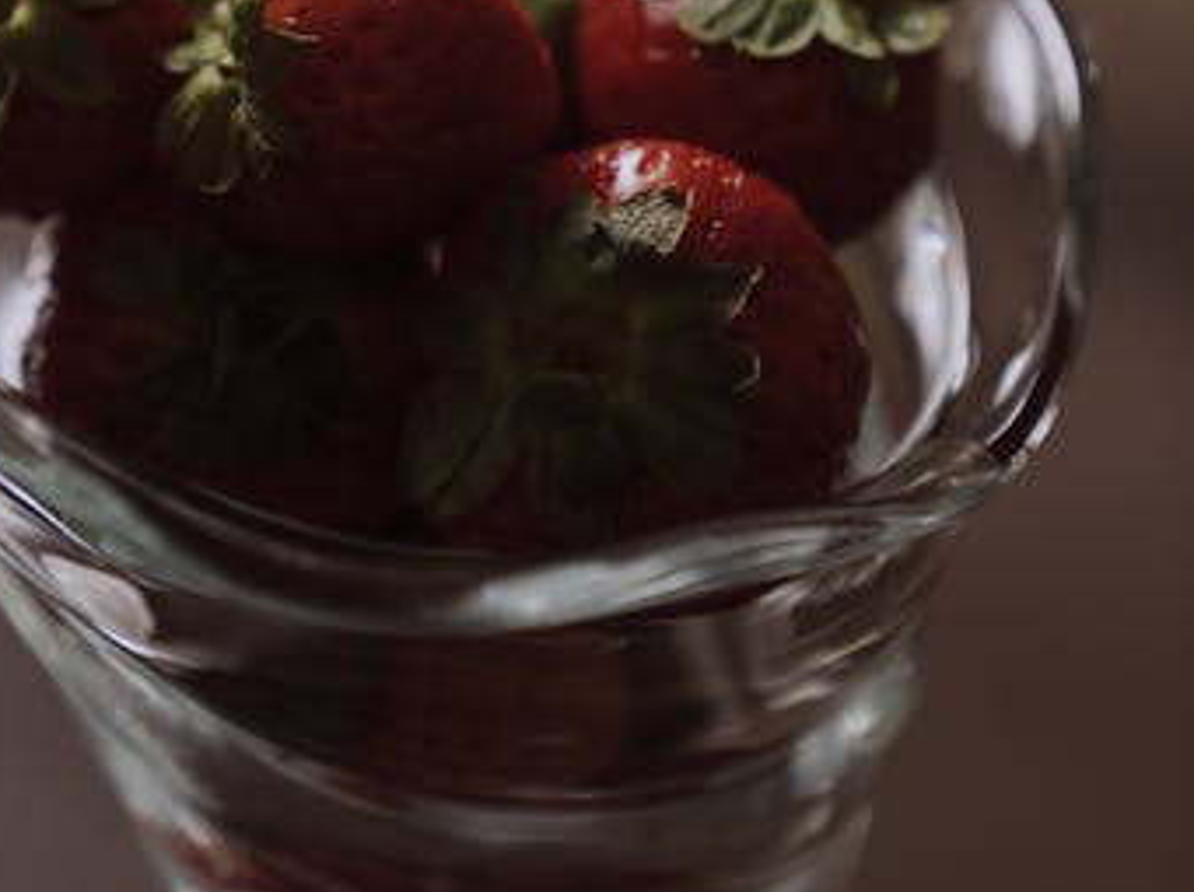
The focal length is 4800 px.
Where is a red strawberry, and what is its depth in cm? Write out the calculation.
Pixel: (632, 355)
Edge pixels: (407, 446), (838, 271)
Size in pixels = sqrt((838 - 407)^2 + (446 - 271)^2) = 465 px
Real size ≈ 3.3 cm
Distance = focal length * real size / size in pixels = 4800 * 3.3 / 465 = 34.1 cm
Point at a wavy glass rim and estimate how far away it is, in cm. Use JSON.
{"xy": [218, 526], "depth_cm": 32.3}
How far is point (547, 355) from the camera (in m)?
0.34
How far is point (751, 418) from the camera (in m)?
0.35
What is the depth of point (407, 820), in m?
0.34
